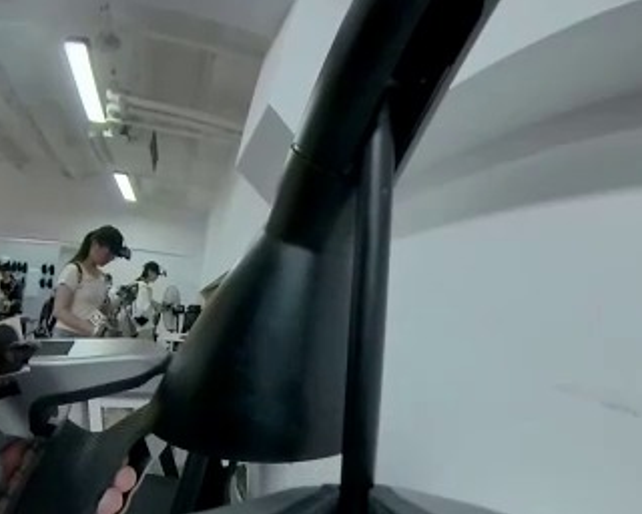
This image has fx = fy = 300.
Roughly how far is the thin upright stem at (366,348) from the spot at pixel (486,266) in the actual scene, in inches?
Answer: 18 inches
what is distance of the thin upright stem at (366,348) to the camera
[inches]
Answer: 4 inches
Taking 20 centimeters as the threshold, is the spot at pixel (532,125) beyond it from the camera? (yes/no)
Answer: yes
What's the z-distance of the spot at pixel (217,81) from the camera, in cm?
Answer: 268 centimeters
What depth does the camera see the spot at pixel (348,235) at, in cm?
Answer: 13 centimeters
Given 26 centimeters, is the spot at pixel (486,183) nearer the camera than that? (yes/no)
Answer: no
